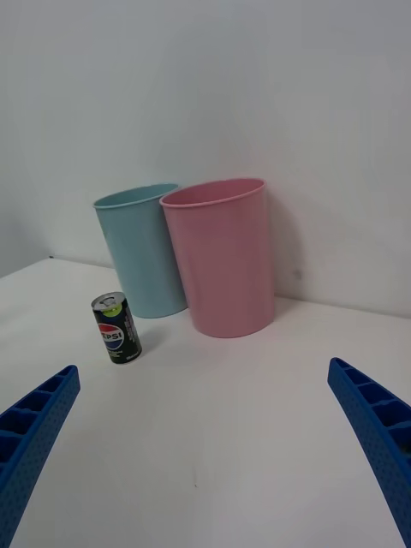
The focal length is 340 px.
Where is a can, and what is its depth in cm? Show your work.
Location: (115, 320)
Opposite edges: (105, 293), (128, 362)
Span in pixels = √((128 − 105)² + (362 − 293)²) = 73 px
Physical span ≈ 11.2 cm
Depth = focal length × physical span / span in pixels = 340 × 11.2 / 73 = 52.2 cm
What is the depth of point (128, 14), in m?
0.568
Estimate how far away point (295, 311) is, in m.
0.578
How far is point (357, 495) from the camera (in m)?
0.293
